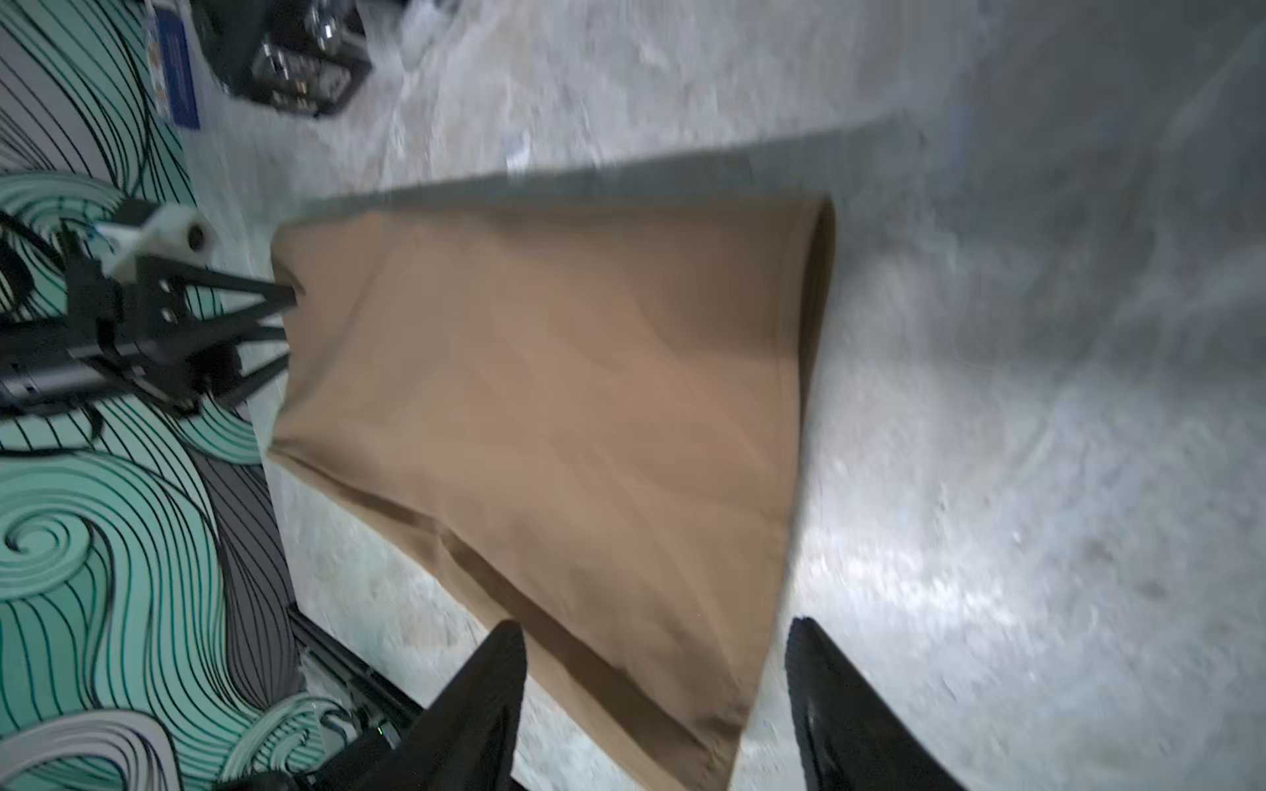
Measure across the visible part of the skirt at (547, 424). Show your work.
True size ≈ 24.6 cm
Edges: (542, 686), (553, 206)
Size in pixels = √((553 − 542)² + (686 − 206)²) = 480 px
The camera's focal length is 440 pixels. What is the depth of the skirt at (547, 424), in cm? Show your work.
Distance from the camera = focal length × true size ÷ size in pixels = 440 × 24.6 ÷ 480 = 22.6 cm
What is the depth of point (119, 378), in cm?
28.2
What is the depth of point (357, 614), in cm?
45.2
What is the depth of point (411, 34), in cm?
24.0
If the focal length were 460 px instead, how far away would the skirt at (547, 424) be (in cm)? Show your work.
Distance from the camera = focal length × true size ÷ size in pixels = 460 × 24.6 ÷ 480 = 23.6 cm
